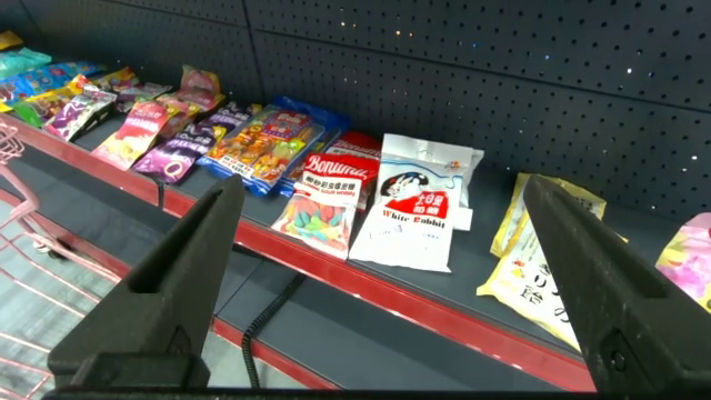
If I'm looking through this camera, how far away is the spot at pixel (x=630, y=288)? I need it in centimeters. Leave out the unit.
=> 8.0
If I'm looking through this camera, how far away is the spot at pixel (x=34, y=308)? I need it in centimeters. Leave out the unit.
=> 102.8
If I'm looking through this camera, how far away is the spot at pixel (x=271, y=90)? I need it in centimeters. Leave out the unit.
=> 78.2
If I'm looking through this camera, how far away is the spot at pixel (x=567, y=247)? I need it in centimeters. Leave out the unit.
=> 10.1
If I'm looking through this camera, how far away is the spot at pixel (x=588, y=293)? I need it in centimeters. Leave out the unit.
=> 9.0
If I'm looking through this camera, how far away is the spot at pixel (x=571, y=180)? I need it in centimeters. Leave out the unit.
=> 60.2
